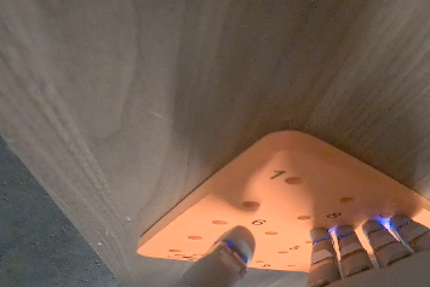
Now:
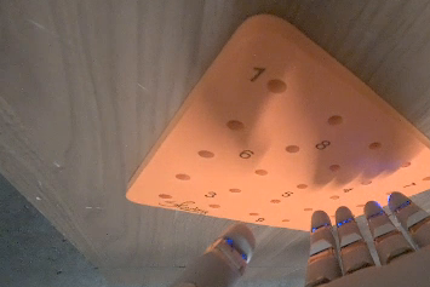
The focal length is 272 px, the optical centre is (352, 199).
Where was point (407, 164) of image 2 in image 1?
out of view
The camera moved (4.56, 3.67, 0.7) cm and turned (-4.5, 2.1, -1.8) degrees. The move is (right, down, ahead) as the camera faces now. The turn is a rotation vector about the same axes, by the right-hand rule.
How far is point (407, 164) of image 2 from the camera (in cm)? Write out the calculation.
Same point in image 1: out of view, so can't triangulate
Depth by eye ≈ 21.6 cm
